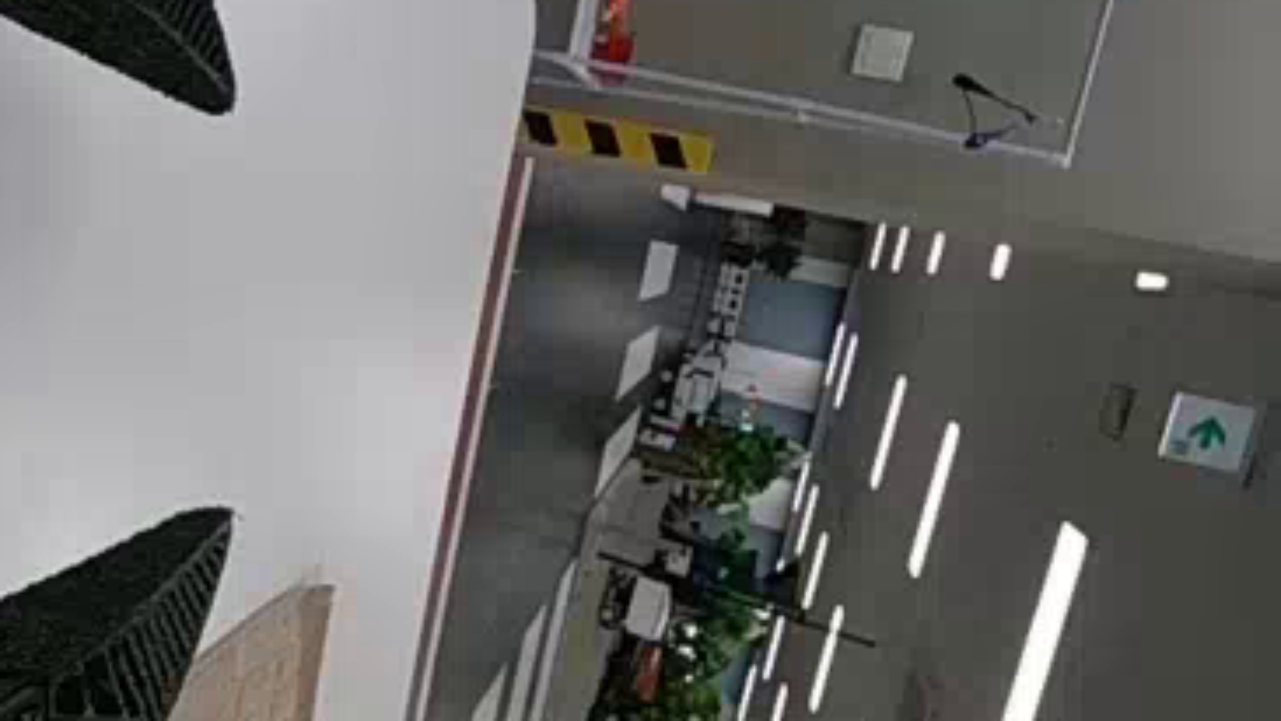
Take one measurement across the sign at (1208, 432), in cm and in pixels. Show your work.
True span ~ 21.3 cm
Opposite edges: (1201, 463), (1216, 401)
Span in the image = sqrt((1216 - 1201)**2 + (463 - 401)**2) = 64 px
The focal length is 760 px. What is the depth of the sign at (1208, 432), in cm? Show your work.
Distance from the camera = focal length * true span / span in the image = 760 * 21.3 / 64 = 252.9 cm
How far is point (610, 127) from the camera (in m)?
2.127
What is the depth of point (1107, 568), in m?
3.255
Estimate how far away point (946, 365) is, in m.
6.765
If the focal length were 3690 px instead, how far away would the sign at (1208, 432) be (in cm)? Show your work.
Distance from the camera = focal length * true span / span in the image = 3690 * 21.3 / 64 = 1228.1 cm
